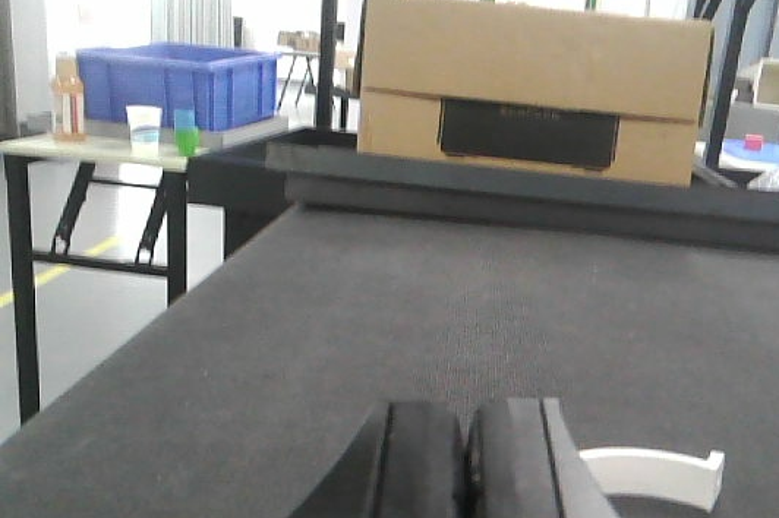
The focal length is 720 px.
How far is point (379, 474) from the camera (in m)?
0.091
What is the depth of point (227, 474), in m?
0.403
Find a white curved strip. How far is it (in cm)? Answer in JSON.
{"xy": [659, 474], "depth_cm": 41.6}
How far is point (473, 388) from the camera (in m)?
0.528
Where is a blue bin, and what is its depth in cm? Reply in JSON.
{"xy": [229, 84], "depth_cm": 165.2}
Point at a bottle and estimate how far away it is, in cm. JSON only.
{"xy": [66, 84], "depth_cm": 148.5}
